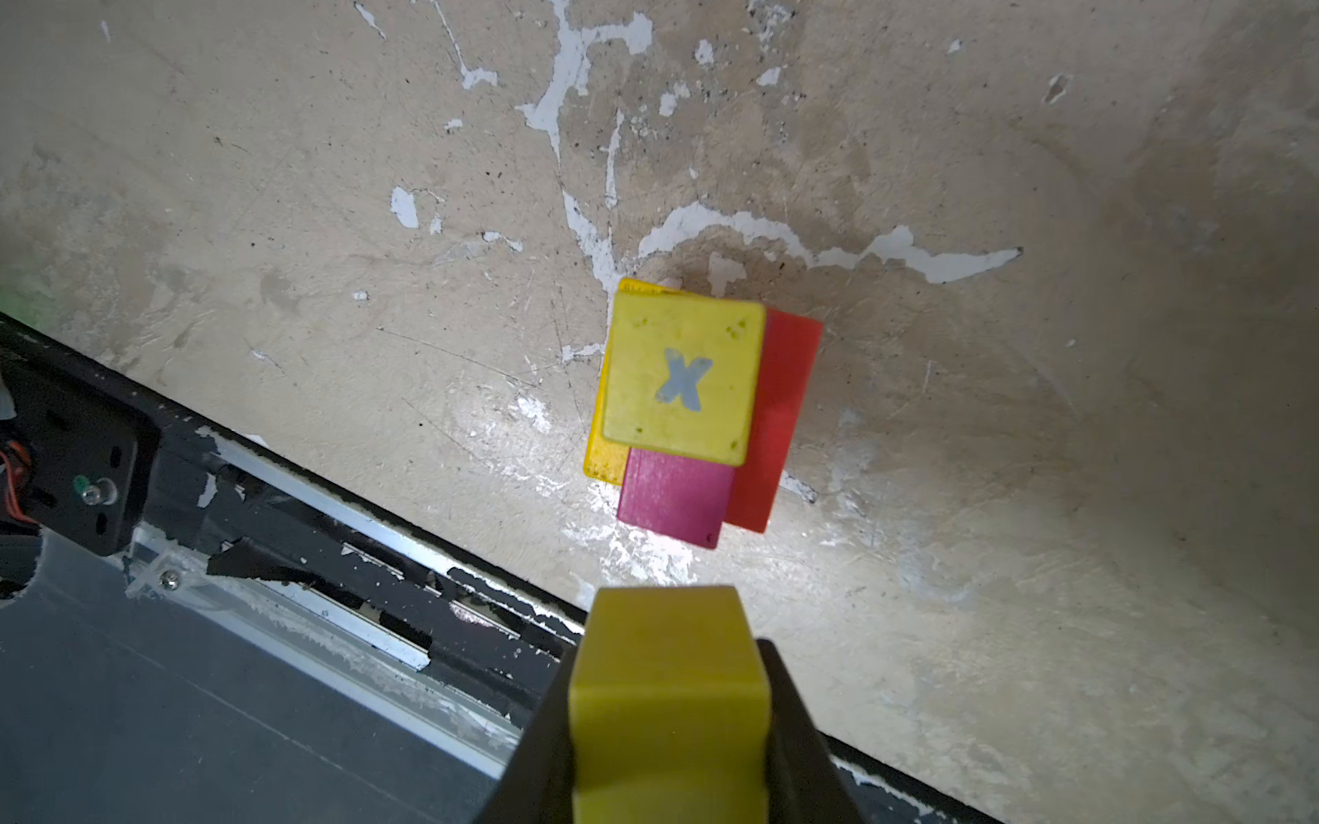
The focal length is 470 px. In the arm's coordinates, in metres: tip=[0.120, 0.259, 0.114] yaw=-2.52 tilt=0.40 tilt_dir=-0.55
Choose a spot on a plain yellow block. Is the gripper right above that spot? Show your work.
Plain yellow block: at (611, 459)
Spot straight below the gripper: (653, 675)
Offset right in the picture: about -0.020 m
Offset up in the picture: about 0.032 m
Picture right, in the arm's axes = (cos(yaw), sin(yaw)) = (cos(-2.52), sin(-2.52)) = (-0.813, -0.582)
Picture up, in the arm's axes = (-sin(yaw), cos(yaw)) = (0.582, -0.813)
Move = offset right * picture right + offset up * picture up = -0.020 * (-0.813, -0.582) + 0.032 * (0.582, -0.813) = (0.035, -0.014) m
Goal = tip + move = (0.120, 0.259) + (0.035, -0.014) = (0.155, 0.245) m
Distance to move = sqrt(0.035^2 + (-0.014)^2) = 0.038 m
Lined up (within 0.02 m)? 0.038 >= 0.02, so no
